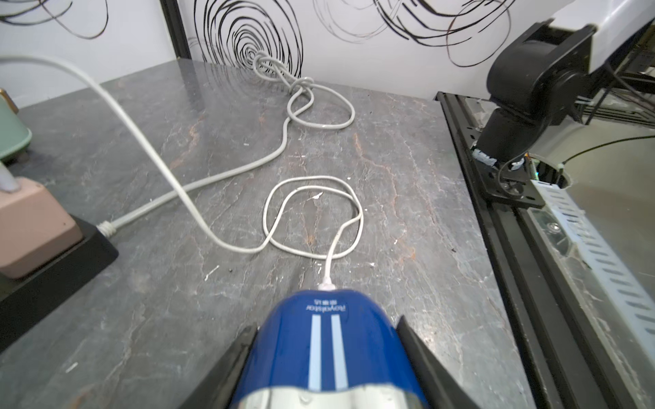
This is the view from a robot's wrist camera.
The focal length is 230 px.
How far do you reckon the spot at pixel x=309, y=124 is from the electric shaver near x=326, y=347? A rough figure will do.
14in
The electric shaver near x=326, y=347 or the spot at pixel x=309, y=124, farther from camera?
The spot at pixel x=309, y=124
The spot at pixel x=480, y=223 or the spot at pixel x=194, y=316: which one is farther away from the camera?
The spot at pixel x=480, y=223
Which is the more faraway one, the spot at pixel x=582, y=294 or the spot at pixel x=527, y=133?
The spot at pixel x=527, y=133
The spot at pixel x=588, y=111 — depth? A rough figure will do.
20in
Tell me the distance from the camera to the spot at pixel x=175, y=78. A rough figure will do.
21in
